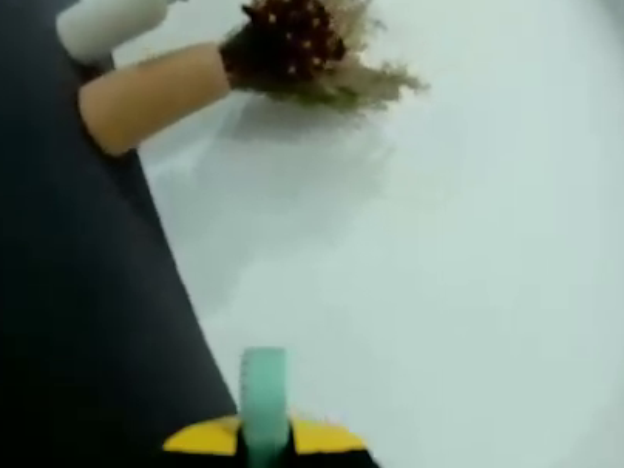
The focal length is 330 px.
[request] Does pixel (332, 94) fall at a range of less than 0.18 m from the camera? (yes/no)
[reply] no
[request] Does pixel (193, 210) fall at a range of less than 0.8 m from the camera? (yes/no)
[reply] yes
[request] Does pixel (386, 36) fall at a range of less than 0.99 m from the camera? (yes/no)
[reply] yes
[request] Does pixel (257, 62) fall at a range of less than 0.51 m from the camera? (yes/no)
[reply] yes
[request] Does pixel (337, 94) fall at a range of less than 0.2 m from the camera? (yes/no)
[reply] no
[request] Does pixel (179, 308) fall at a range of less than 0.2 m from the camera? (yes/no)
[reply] no
